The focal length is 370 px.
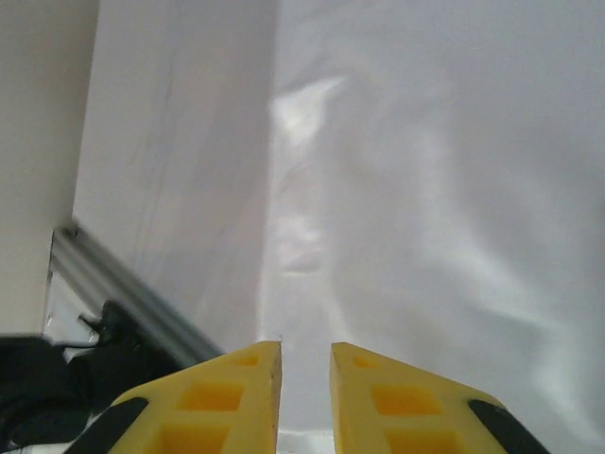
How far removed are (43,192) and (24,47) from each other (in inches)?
7.56

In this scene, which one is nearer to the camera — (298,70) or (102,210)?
(298,70)

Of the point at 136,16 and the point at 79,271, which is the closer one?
the point at 136,16

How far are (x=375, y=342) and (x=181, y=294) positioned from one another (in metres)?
0.205

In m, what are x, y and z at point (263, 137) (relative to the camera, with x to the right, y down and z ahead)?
(-0.028, -0.067, 0.280)

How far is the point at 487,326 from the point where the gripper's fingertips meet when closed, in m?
0.127

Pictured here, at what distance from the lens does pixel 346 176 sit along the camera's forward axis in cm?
23.3

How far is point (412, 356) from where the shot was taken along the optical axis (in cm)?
20.6

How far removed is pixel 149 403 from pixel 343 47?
229 millimetres

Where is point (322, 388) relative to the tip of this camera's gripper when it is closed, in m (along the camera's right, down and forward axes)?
(0.013, 0.073, 0.152)

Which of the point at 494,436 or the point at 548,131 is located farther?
the point at 548,131

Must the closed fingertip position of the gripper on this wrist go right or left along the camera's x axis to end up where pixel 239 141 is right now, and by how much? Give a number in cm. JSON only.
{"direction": "left", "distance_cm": 5.0}

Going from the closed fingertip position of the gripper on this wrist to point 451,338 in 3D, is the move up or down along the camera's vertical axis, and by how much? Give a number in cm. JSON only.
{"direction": "down", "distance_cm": 2.4}

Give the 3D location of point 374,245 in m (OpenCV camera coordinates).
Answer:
(0.044, 0.011, 0.220)

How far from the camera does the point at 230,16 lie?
0.998ft

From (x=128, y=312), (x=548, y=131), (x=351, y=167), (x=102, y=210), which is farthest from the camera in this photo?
(x=102, y=210)

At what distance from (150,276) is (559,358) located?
353 millimetres

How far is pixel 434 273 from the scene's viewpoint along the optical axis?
0.198 metres

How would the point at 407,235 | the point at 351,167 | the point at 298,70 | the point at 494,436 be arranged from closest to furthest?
the point at 494,436, the point at 407,235, the point at 351,167, the point at 298,70

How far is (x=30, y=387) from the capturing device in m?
0.280

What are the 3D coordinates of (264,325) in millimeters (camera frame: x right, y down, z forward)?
(-28, 75, 281)

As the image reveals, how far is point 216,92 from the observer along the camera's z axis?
31.6 centimetres

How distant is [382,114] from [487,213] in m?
0.082

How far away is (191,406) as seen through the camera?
0.232 ft

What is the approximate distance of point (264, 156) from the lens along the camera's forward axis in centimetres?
27.9

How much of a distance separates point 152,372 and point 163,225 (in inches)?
5.69

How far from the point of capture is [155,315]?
0.382m
